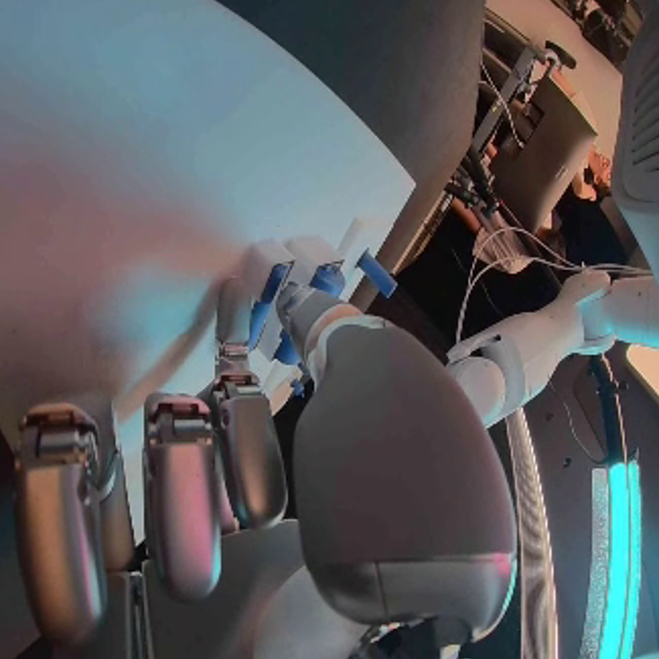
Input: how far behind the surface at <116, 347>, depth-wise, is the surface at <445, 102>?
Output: 16.5 centimeters
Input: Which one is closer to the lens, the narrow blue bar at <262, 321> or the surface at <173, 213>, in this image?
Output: the surface at <173, 213>
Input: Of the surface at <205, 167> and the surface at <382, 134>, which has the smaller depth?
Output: the surface at <205, 167>
